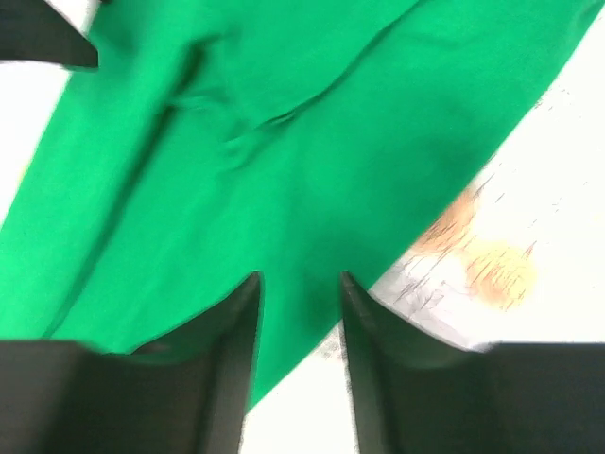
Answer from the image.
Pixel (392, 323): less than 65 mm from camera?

no

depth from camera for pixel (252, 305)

roughly 118 mm

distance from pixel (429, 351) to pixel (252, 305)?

roughly 61 mm

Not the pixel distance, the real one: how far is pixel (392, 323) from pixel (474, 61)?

roughly 114 mm

